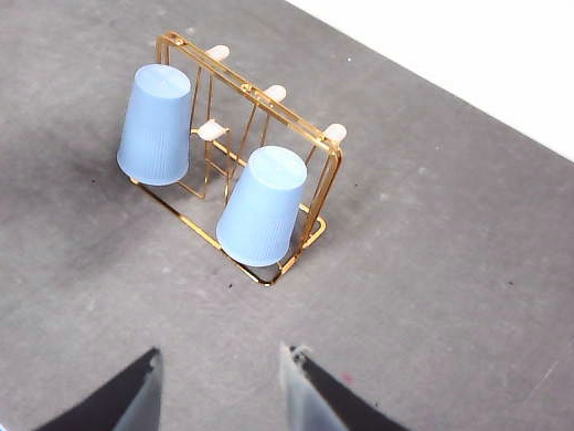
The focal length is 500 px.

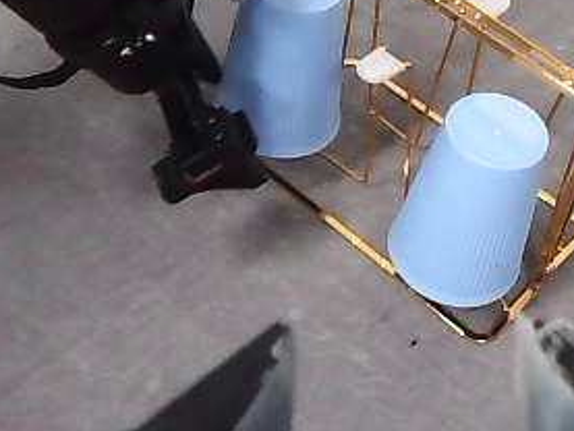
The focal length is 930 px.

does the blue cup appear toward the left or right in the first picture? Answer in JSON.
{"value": "left"}

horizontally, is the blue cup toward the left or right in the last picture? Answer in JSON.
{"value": "right"}

